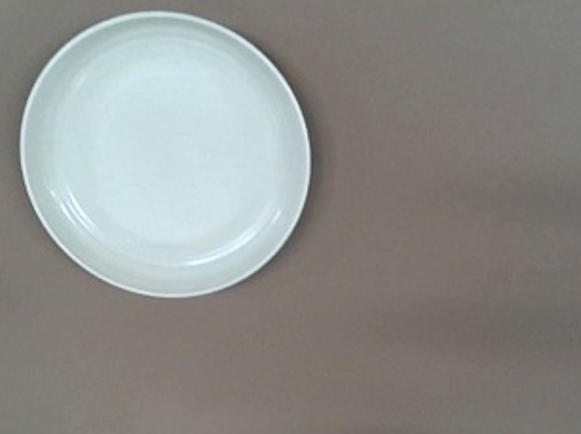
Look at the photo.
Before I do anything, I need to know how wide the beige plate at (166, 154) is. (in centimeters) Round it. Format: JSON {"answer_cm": 20}
